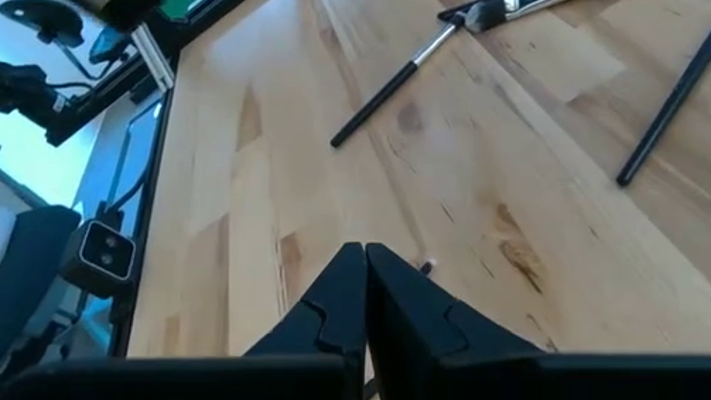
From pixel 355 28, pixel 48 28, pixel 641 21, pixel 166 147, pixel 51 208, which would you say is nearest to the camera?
pixel 641 21

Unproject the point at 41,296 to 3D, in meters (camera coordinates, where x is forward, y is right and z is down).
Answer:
(1.300, -0.930, 0.286)

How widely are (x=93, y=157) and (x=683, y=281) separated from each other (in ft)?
11.154

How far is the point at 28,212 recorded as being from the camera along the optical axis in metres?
1.457

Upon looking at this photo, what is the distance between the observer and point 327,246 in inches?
10.86

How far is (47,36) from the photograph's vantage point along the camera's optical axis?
5.884 ft

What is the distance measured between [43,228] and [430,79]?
1.482 meters

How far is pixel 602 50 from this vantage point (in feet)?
0.832

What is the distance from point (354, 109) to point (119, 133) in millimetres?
3134

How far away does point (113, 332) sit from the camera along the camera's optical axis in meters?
0.336

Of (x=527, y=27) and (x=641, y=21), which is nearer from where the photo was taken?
(x=641, y=21)

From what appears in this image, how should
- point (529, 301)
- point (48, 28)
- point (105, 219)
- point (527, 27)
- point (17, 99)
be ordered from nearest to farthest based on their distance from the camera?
point (529, 301) → point (527, 27) → point (105, 219) → point (17, 99) → point (48, 28)

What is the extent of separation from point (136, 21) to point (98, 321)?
1.703 m

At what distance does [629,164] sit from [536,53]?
0.340 feet

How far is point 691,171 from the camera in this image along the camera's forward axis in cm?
19.4

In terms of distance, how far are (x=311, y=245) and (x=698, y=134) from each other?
0.652ft

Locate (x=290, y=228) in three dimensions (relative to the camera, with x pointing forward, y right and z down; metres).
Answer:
(0.302, -0.043, 0.019)

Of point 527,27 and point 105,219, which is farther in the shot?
point 105,219

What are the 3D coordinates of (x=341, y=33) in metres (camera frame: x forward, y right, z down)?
(0.427, -0.014, -0.157)

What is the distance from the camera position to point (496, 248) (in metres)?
0.219

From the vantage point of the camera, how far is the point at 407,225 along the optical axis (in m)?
0.253

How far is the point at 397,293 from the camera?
79mm

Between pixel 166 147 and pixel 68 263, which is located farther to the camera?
pixel 166 147
